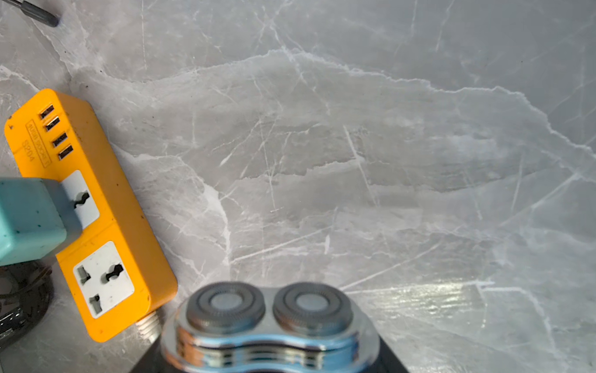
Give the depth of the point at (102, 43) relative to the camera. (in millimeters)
214mm
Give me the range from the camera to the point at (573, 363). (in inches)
7.0in
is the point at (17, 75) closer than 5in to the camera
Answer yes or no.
no
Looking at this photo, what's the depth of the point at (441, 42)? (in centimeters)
19.0cm
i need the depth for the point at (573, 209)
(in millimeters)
180mm
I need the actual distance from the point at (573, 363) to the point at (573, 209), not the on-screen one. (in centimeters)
7.7cm
